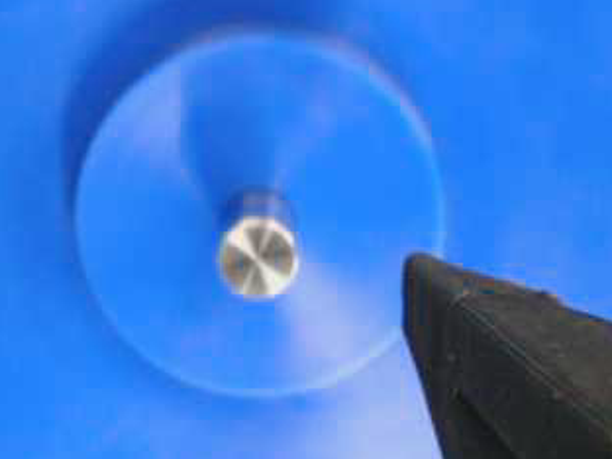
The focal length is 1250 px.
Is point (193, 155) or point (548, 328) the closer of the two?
point (548, 328)

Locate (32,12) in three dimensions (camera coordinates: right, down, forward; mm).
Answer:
(-43, -34, 193)

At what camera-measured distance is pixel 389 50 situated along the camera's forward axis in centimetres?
19.7

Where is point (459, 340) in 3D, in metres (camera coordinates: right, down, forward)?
(0.017, 0.012, 0.138)

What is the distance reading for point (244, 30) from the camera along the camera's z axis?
0.192 m

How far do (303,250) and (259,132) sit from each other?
20 mm

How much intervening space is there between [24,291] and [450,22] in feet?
0.270

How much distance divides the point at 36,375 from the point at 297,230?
0.055m

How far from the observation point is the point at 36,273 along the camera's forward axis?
0.677 feet

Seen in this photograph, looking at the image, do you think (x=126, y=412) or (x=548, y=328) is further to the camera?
(x=126, y=412)

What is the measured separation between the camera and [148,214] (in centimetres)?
19.8

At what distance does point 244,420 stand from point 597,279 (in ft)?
0.210

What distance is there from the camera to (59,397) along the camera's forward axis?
0.214 metres

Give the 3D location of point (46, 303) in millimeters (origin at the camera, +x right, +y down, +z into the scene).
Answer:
(-44, 12, 208)

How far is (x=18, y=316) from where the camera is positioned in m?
0.209

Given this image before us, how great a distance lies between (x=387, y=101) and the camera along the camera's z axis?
19.5cm

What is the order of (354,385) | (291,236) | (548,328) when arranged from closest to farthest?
(548,328) < (291,236) < (354,385)

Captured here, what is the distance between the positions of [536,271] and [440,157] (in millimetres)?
26

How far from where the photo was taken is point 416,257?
6.29 inches

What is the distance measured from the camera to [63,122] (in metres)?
0.198

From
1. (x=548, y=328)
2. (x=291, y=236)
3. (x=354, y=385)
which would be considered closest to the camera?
(x=548, y=328)
